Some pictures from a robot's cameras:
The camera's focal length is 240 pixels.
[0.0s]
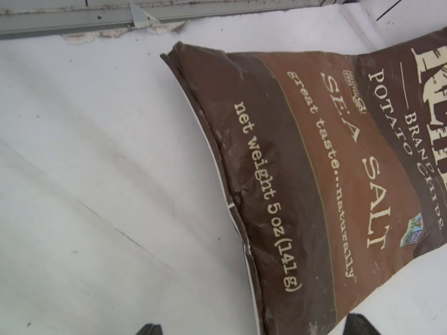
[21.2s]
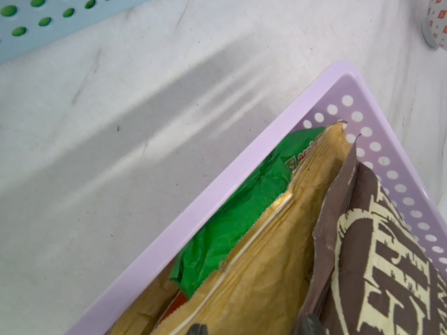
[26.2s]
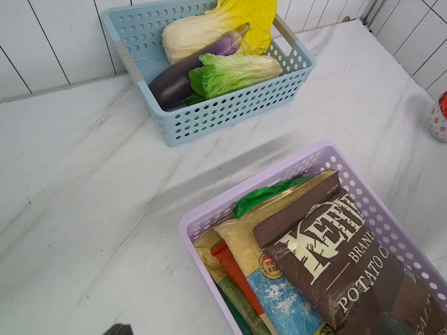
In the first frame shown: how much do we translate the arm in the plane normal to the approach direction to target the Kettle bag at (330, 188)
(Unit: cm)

It needs 5.0cm right and 3.1cm up.

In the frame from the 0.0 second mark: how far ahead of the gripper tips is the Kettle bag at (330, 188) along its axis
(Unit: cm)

Roughly 5.8cm.

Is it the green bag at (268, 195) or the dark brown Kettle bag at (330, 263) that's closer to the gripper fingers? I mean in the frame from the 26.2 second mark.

The answer is the dark brown Kettle bag.

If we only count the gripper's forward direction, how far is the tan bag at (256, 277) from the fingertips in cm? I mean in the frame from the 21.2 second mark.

3.1cm more.

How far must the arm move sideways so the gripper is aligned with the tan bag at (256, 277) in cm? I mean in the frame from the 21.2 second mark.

It comes to 0.8cm right.

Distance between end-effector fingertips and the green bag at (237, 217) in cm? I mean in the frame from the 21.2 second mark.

Close to 6.3cm.

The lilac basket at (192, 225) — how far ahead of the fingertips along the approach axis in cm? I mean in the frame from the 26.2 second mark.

Around 16.8cm forward.

